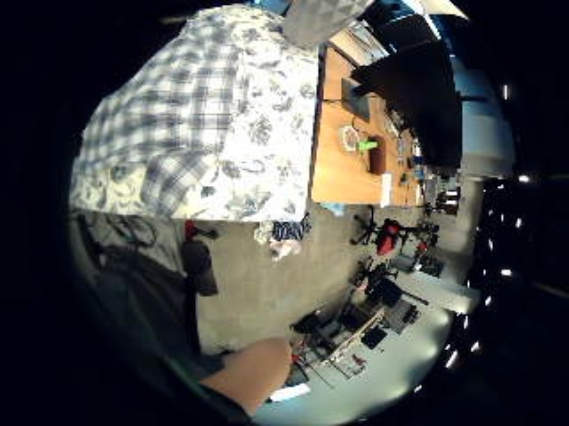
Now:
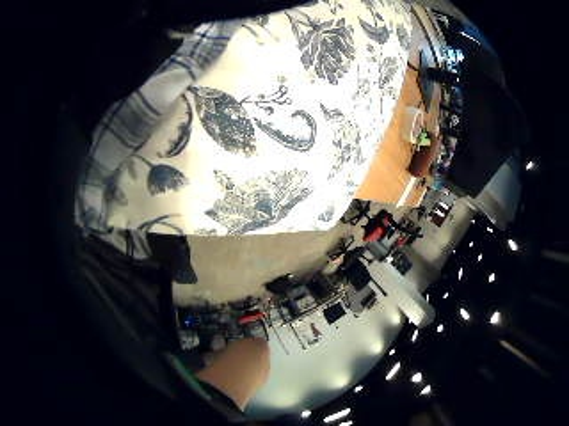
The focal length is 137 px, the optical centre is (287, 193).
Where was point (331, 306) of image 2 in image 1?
[369, 331]
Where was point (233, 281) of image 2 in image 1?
[258, 326]
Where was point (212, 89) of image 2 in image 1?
[223, 159]
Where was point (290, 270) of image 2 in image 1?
[316, 307]
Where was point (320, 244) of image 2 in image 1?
[339, 272]
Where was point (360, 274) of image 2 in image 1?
[389, 291]
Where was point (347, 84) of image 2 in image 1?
[272, 142]
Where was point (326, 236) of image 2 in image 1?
[342, 264]
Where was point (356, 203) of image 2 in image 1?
[360, 222]
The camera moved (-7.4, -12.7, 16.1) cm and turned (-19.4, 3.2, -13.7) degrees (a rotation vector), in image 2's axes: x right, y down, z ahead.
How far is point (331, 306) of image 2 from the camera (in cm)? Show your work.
In image 1: (369, 331)
Lens distortion: too large to triangulate
Depth ≈ 241.0 cm
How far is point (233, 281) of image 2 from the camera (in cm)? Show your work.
In image 1: (258, 326)
Lens distortion: too large to triangulate
Depth ≈ 160.0 cm
